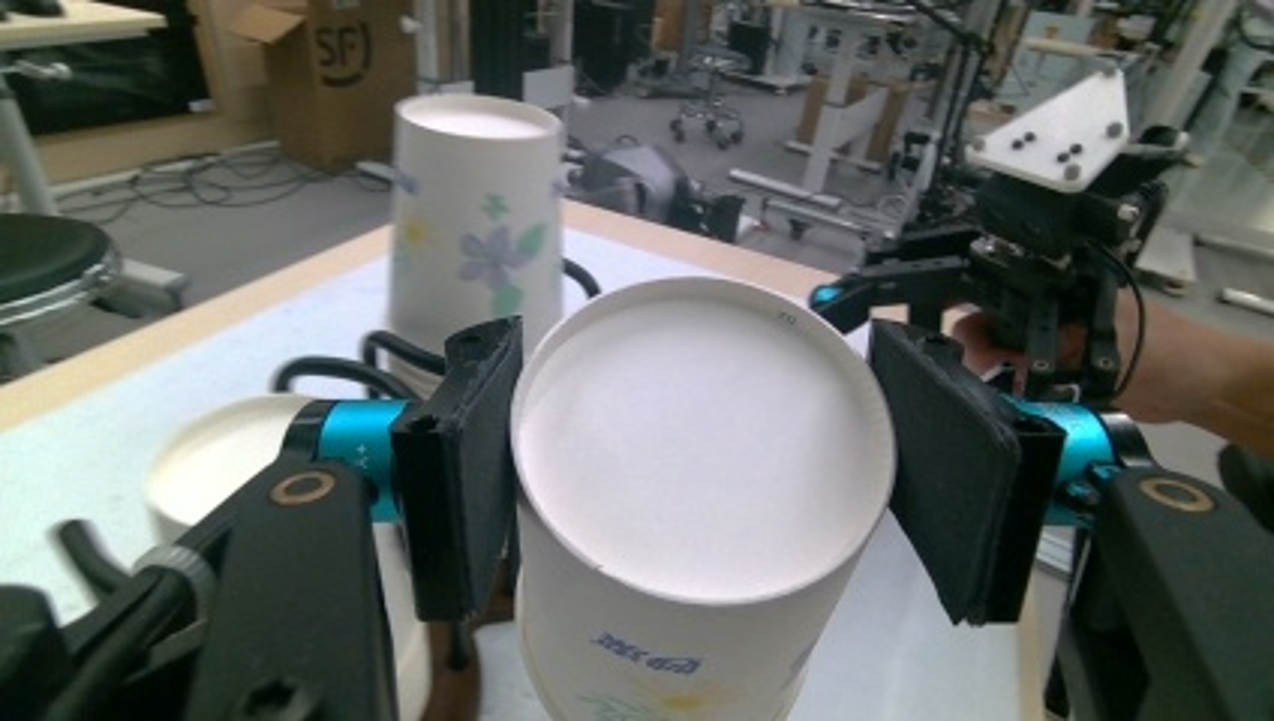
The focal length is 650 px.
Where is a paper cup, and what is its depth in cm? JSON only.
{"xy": [704, 434], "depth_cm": 8.9}
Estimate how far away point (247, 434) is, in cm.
18.0
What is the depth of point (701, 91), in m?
4.012
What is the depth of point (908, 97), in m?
3.291
